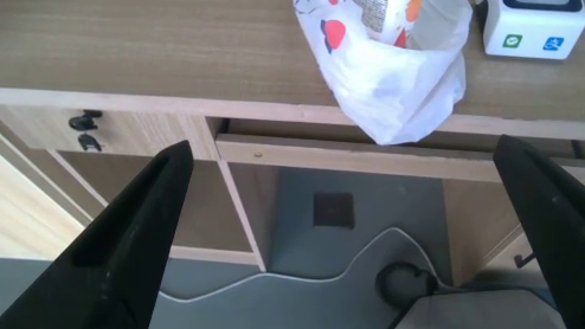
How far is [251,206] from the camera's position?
0.749m

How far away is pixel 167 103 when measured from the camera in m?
0.424

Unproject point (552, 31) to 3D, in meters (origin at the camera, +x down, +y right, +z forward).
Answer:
(-0.141, 0.275, 0.404)

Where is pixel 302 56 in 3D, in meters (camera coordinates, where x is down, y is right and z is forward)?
(-0.122, 0.011, 0.446)

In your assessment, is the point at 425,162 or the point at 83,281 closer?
the point at 83,281

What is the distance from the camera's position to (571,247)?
88mm

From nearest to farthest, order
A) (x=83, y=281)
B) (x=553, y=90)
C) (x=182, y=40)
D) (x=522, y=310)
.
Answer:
(x=83, y=281) < (x=553, y=90) < (x=182, y=40) < (x=522, y=310)

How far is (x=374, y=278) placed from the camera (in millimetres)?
960

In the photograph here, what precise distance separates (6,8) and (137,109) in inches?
10.05

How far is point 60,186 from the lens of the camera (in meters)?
0.662

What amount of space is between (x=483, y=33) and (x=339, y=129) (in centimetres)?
20.1

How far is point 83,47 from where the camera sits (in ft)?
1.533

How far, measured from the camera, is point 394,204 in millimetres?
1067

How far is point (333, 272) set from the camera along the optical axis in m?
0.974

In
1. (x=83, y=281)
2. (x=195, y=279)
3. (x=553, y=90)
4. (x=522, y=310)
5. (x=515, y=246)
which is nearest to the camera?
(x=83, y=281)

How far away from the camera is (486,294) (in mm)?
842

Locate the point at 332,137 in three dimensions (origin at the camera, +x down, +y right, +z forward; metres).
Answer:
(-0.033, 0.052, 0.508)

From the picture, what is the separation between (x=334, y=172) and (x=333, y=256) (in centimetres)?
25.4

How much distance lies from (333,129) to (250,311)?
61.2cm

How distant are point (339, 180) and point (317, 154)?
628 millimetres

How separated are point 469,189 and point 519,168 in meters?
0.857

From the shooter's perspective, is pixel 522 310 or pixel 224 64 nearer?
pixel 224 64

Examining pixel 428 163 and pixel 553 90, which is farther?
pixel 428 163
